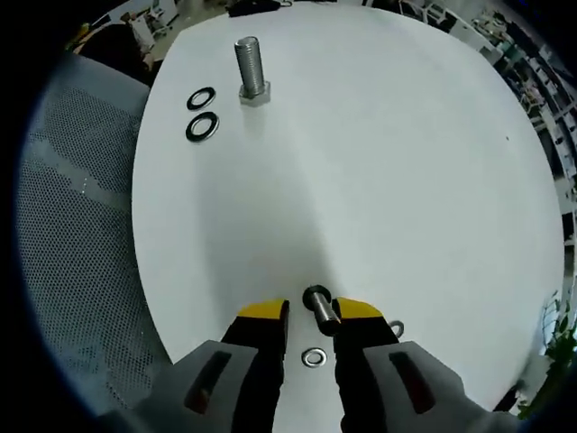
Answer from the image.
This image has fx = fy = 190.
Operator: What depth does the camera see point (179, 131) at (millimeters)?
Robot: 154 mm
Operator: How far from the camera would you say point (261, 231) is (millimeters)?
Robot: 139 mm
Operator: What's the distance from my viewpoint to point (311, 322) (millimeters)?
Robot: 128 mm
